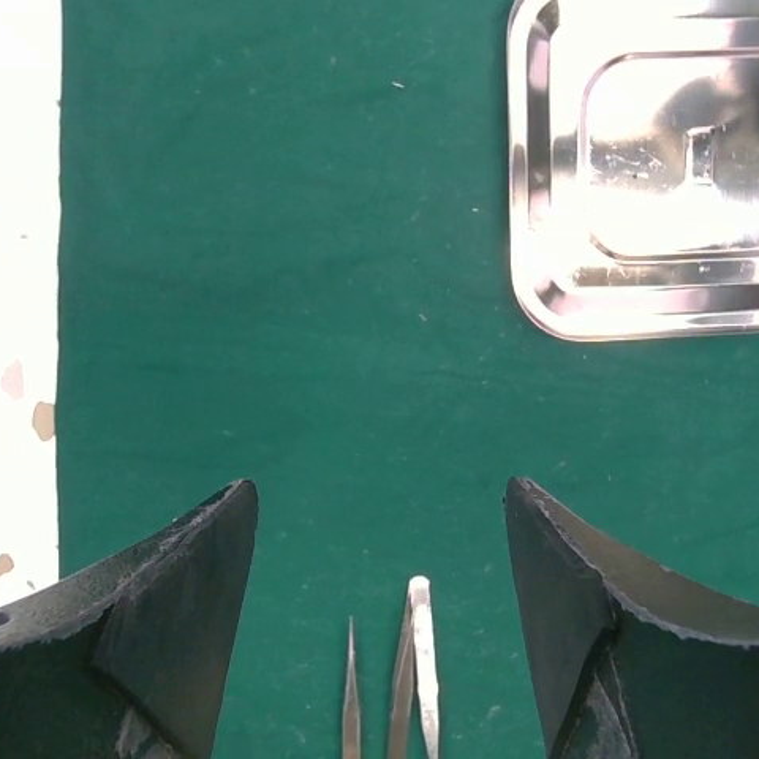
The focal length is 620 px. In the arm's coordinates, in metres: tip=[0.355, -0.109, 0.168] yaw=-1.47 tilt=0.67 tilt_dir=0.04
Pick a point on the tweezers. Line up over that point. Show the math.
Tweezers: pixel (415, 675)
Going straight down, the gripper lands at: (380, 380)
Error right in the picture ≈ 0.018 m
Error up in the picture ≈ -0.162 m
Picture right, in the arm's axes = (cos(yaw), sin(yaw)) = (cos(-1.47), sin(-1.47)) = (0.101, -0.995)
Picture up, in the arm's axes = (-sin(yaw), cos(yaw)) = (0.995, 0.101)
Move = error right · picture right + error up · picture up = 0.018 · (0.101, -0.995) + (-0.162) · (0.995, 0.101) = (-0.159, -0.034) m
New position = tip + move = (0.355, -0.109) + (-0.159, -0.034) = (0.196, -0.143) m
Distance to move = √((-0.159)² + (-0.034)²) = 0.163 m
Lined up already (within 0.02 m)? 0.163 ≥ 0.02, so no
